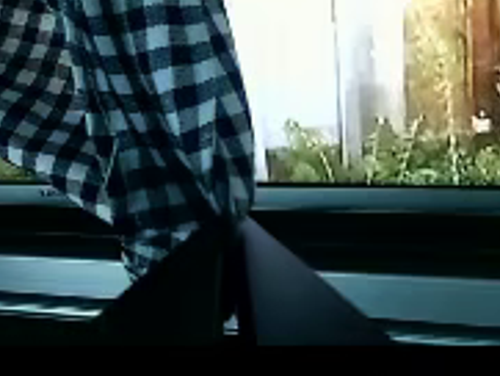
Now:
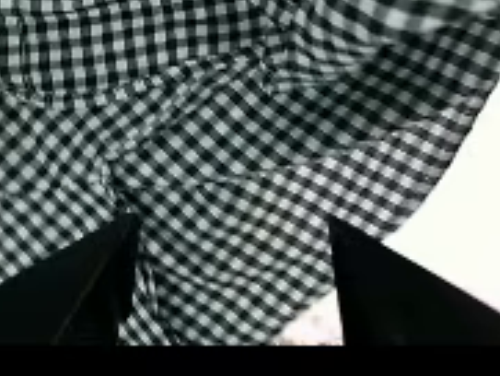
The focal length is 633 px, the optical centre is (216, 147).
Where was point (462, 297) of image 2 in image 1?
on the gripper
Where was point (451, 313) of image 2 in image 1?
on the gripper
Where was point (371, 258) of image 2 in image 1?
on the gripper
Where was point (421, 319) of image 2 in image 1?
on the gripper
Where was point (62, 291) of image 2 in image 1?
on the gripper
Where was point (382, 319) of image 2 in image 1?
on the gripper
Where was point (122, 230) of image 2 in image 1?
on the gripper
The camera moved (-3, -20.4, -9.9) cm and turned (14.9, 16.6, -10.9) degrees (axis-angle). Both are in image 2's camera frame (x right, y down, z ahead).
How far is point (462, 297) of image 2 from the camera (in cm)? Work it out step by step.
Match in image 1: it moves with the camera, so can't triangulate
Estimated depth ~ 10.3 cm
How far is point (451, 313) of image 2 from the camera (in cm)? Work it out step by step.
Match in image 1: it moves with the camera, so can't triangulate
Estimated depth ~ 9.8 cm
